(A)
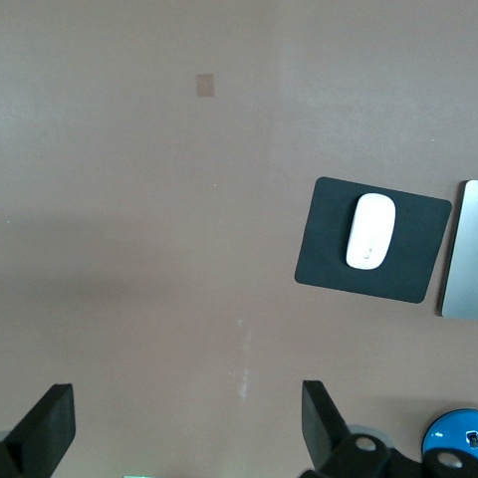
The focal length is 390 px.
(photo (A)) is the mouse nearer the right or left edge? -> right
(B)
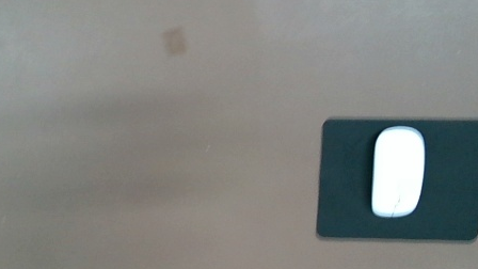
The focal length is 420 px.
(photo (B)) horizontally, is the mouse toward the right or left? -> right
